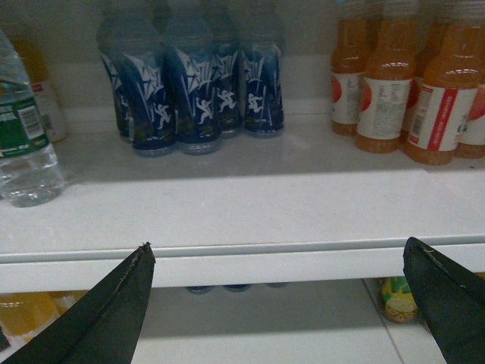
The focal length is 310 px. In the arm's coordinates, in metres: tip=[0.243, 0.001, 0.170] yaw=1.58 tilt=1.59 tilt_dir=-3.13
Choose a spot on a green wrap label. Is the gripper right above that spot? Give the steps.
Green wrap label: pixel (23, 144)
Where the gripper would land: below the picture
Offset right in the picture ~ -0.242 m
Offset up in the picture ~ 0.220 m
Picture right, in the arm's axes = (cos(yaw), sin(yaw)) = (cos(1.58), sin(1.58)) = (-0.009, 1.000)
Picture up, in the arm's axes = (-sin(yaw), cos(yaw)) = (-1.000, -0.009)
Move = offset right * picture right + offset up * picture up = -0.242 * (-0.009, 1.000) + 0.220 * (-1.000, -0.009) = (-0.218, -0.244) m
New position = tip + move = (0.243, 0.001) + (-0.218, -0.244) = (0.025, -0.243) m
Distance to move = sqrt((-0.218)**2 + (-0.244)**2) = 0.327 m
Lined up (within 0.02 m)? 0.327 >= 0.02, so no
